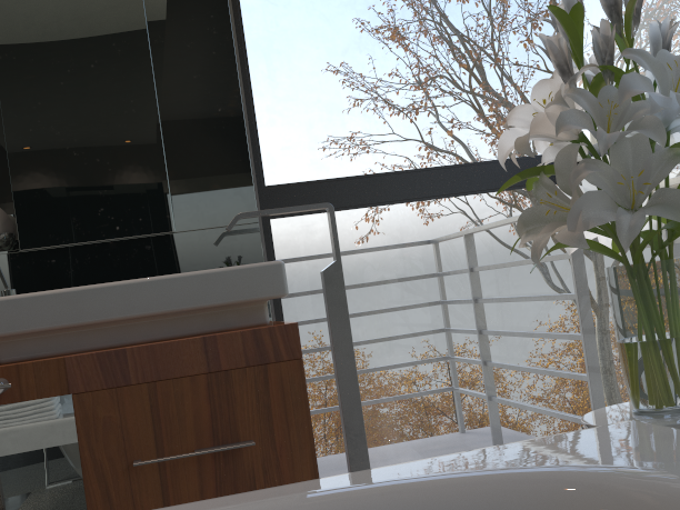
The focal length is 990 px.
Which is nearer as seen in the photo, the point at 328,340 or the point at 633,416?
the point at 633,416

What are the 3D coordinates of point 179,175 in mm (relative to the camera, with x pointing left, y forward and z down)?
(433, 2695, -216)

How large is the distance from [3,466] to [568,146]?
4.55ft

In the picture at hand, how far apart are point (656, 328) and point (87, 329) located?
1284 millimetres

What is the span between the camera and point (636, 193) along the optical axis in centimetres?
155

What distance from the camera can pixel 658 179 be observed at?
62.0 inches

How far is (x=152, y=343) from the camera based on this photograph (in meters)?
2.20

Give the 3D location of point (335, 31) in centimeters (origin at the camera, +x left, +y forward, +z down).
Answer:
(3, 541, -122)

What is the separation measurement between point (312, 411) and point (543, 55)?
397 cm

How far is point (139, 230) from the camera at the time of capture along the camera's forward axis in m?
2.65

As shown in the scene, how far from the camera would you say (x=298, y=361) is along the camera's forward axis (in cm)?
225

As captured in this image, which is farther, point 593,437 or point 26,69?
point 26,69

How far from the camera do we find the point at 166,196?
2.67 meters

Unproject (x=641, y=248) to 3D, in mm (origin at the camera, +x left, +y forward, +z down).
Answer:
(-510, 1641, -11)

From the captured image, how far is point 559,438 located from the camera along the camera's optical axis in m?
1.44

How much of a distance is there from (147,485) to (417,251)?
332 centimetres

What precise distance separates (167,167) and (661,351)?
1.51 m

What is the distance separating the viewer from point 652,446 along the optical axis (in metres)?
1.28

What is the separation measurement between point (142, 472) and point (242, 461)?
22 centimetres

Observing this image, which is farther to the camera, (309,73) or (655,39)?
(309,73)

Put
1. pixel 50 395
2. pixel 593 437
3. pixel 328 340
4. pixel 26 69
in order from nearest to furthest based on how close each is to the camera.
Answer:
pixel 593 437 < pixel 50 395 < pixel 26 69 < pixel 328 340

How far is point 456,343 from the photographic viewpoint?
5247mm

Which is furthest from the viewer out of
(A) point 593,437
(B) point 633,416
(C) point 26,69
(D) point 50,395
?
(C) point 26,69
